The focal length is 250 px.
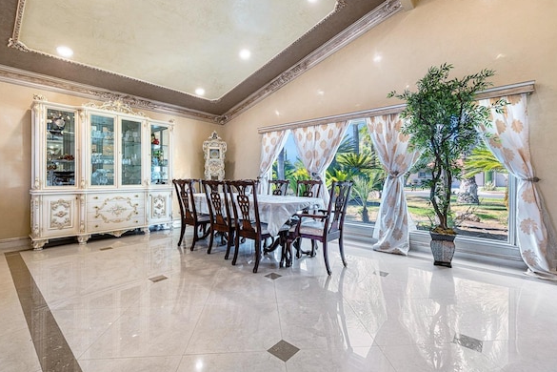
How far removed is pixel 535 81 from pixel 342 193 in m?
2.45

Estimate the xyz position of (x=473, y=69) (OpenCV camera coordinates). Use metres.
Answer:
(2.44, -1.46, 3.09)

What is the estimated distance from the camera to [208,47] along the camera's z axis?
13.0 ft

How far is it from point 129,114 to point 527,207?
5891 mm

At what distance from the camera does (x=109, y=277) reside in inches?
105

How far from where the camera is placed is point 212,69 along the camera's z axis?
14.8ft

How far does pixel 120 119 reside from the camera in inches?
171

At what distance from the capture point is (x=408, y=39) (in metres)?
3.56

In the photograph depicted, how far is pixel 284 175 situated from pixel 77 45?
3.88 m

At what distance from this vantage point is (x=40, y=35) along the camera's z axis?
3.18 m

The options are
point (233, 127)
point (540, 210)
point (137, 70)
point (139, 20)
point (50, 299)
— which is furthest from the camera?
point (233, 127)

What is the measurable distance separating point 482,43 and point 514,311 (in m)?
3.01

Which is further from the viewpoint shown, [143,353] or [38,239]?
[38,239]

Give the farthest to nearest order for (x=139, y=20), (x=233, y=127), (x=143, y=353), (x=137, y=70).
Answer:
(x=233, y=127), (x=137, y=70), (x=139, y=20), (x=143, y=353)

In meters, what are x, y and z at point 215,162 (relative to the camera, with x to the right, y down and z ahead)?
(-1.42, -0.53, 5.63)

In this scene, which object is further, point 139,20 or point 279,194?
point 279,194

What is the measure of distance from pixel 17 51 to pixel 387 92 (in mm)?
5163

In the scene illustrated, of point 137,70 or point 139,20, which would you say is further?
point 137,70

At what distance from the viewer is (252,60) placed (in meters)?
4.45

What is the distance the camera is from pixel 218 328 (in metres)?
1.77

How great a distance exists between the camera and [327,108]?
4.41 m

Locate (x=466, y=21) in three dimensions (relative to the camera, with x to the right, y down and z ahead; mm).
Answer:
(2396, -2101, 3153)

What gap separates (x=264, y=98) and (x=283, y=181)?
2.18 meters
